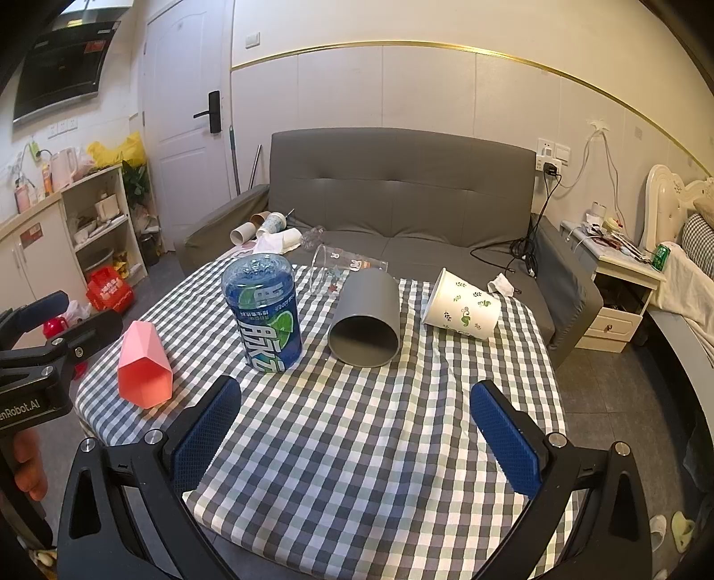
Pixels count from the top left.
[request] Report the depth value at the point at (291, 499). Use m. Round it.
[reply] 0.17
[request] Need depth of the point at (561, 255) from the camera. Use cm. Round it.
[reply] 71
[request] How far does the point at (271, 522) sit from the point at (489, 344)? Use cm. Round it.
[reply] 30
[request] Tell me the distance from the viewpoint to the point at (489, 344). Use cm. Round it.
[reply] 31
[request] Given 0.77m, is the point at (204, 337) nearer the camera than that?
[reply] Yep
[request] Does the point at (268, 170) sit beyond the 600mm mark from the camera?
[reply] Yep
